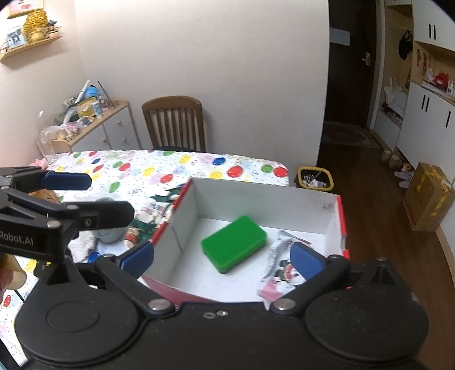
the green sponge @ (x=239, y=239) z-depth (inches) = 15
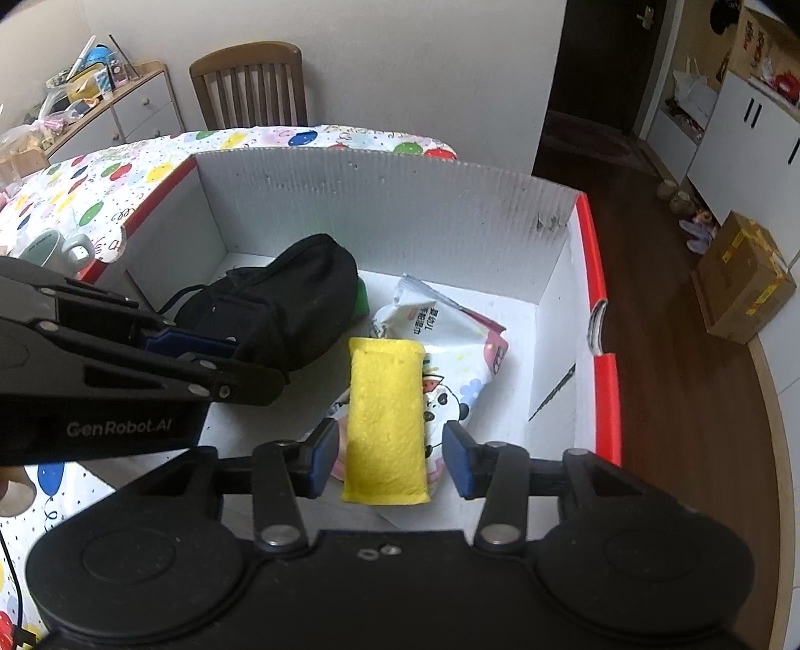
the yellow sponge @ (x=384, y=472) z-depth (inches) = 7
